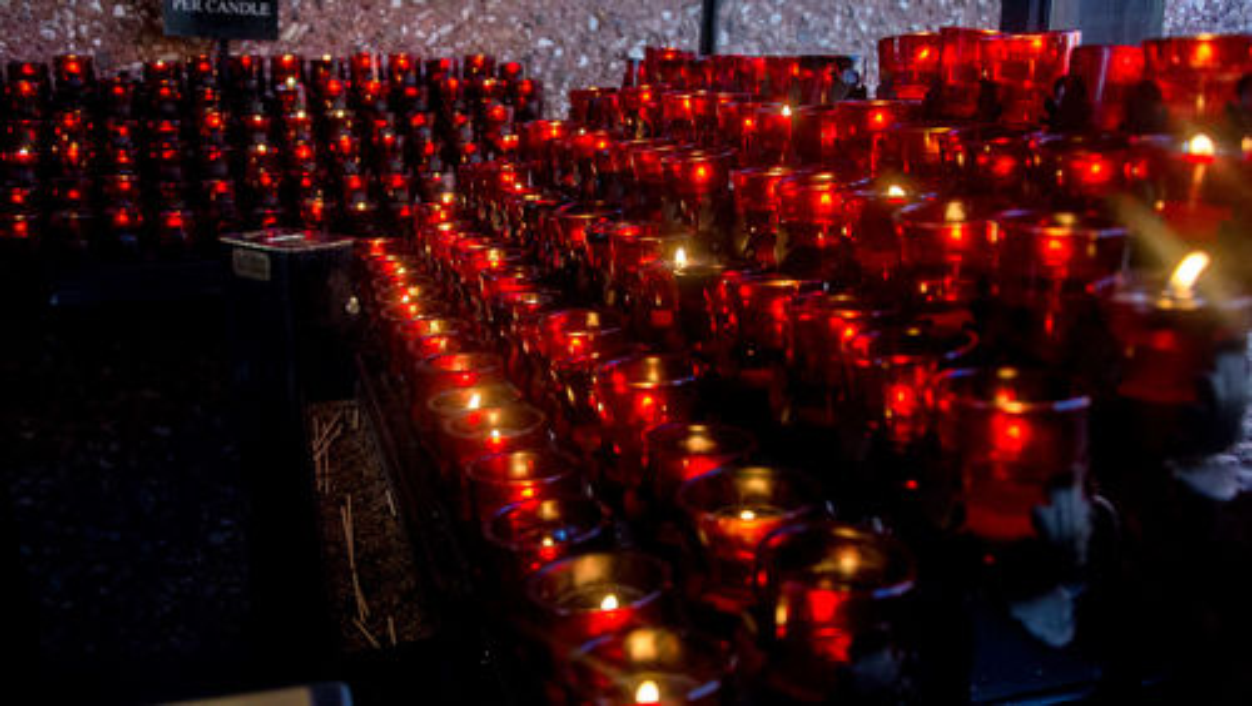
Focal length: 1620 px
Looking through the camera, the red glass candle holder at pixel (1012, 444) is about 73.5 cm away.
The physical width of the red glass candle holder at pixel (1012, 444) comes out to 6.5 cm.
